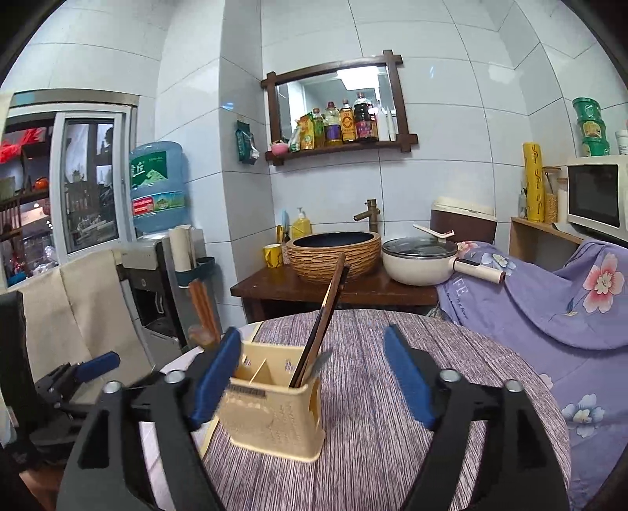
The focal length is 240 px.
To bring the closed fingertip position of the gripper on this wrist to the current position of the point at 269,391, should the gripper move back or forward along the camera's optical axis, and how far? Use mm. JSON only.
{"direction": "forward", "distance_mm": 77}

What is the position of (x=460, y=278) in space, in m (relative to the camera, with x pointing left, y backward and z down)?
(-0.484, -0.696, 0.045)

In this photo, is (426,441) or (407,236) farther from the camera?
(407,236)

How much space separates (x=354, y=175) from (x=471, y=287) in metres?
0.771

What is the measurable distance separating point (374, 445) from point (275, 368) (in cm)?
17.9

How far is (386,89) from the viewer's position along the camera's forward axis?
3.138ft

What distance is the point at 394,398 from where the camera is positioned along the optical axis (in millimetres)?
341

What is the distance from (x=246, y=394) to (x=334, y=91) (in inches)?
52.99

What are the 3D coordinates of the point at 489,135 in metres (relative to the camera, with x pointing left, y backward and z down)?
(-0.882, -0.843, -0.653)

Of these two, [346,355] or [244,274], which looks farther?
[244,274]

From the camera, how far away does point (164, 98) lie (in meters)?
0.901

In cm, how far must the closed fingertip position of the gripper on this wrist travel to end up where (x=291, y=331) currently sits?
47.3

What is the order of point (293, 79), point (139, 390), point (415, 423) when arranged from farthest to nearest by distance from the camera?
point (293, 79) → point (415, 423) → point (139, 390)

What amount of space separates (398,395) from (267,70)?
64.30 inches

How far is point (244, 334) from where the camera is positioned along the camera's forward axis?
57.9cm

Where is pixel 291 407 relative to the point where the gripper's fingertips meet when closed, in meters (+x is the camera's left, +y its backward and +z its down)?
(0.023, -0.077, 0.103)

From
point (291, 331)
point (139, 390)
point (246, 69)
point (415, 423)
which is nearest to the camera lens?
point (139, 390)

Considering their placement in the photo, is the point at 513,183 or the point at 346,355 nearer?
the point at 346,355

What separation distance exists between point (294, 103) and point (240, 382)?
1.361m

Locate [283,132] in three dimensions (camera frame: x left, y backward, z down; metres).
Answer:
(0.168, -1.197, -0.739)

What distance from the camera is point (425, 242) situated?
839 mm

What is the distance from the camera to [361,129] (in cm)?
95.1

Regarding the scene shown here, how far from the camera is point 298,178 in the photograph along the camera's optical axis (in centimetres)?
123.5

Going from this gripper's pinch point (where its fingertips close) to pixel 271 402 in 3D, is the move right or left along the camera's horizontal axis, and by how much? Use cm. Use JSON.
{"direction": "left", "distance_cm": 4.4}

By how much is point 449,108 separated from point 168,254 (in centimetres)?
144.8

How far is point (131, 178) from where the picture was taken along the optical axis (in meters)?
0.768

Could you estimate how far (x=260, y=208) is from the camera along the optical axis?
3.920ft
